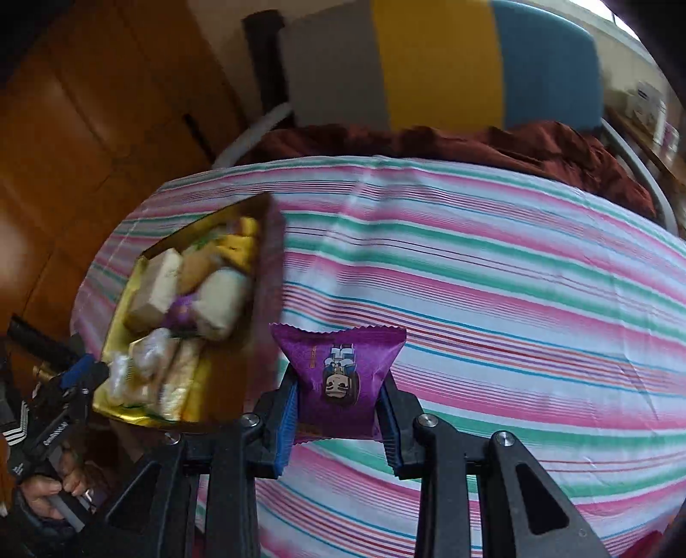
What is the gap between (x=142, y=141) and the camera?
70.4 centimetres

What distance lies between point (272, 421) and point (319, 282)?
206 millimetres

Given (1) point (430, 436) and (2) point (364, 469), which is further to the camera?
(2) point (364, 469)

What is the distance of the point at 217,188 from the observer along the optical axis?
1.604 ft

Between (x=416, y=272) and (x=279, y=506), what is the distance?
24.8 cm

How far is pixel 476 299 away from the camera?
219 mm

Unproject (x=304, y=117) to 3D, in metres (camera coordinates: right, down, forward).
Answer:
(-0.128, -0.701, 0.832)

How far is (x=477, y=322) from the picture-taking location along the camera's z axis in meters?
0.21

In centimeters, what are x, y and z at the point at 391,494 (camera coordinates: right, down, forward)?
(3.9, 14.3, 15.4)

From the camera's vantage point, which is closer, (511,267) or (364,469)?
(364,469)

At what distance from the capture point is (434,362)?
201mm

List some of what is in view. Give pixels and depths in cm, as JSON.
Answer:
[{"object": "gold box", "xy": [128, 326], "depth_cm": 31.2}, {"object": "striped tablecloth", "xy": [492, 274], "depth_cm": 22.6}]

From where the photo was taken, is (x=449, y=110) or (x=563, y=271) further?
(x=449, y=110)

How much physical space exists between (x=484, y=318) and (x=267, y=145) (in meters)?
0.54

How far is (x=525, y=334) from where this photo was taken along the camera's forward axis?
0.19m

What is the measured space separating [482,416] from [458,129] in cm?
84.5

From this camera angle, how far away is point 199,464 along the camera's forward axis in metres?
0.06

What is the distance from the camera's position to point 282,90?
31.59 inches
